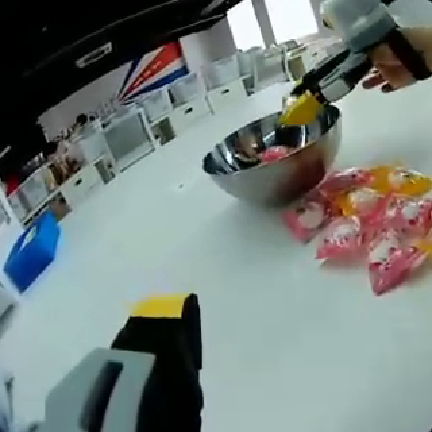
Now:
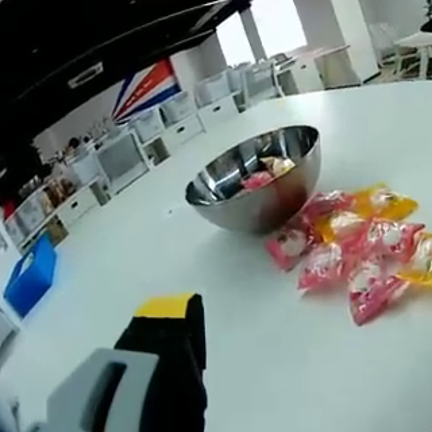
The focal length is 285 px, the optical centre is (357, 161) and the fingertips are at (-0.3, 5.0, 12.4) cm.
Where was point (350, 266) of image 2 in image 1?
[370, 238]
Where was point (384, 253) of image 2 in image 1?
[403, 226]
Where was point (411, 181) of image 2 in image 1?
[428, 161]
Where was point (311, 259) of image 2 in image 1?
[330, 231]
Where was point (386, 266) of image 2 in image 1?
[405, 239]
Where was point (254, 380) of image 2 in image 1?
[269, 348]
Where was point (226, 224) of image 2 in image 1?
[243, 196]
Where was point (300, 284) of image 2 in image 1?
[318, 254]
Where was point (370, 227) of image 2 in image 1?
[389, 202]
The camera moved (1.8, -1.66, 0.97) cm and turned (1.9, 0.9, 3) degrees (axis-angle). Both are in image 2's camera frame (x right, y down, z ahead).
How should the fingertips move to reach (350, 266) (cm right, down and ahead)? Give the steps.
Same point in image 1: (370, 238)
Lens distortion: small
Corrected for the turn = (370, 238) rotated by (-1.9, -0.9, -3) degrees = (370, 247)
Shift in x = 370 - 350 = 20 px
Pixels from centre = 370 - 357 = 13 px
Depth = (focal length · move right - pixels from centre · move ahead) / shift = (285 · 1.8 - 13 · 0.97) / 20 = (513 - 12.61) / 20 = 500.39 / 20 = 25.0 cm
Right of the camera ≈ -0.6 cm
Down from the camera ≈ 9.7 cm
Offset = (right, down, depth) - fingertips = (-0.6, 9.7, 25.0) - (-0.3, 5.0, 12.4) = (-0.3, 4.7, 12.6) cm
Between the fingers? no
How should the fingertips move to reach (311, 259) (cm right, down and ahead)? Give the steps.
Same point in image 1: (330, 231)
Lens distortion: too large to triangulate
Estimated depth ≈ 26.3 cm
Right of the camera ≈ -4.5 cm
Down from the camera ≈ 9.6 cm
Offset = (right, down, depth) - fingertips = (-4.5, 9.6, 26.3) - (-0.3, 5.0, 12.4) = (-4.2, 4.6, 13.9) cm
Between the fingers? no
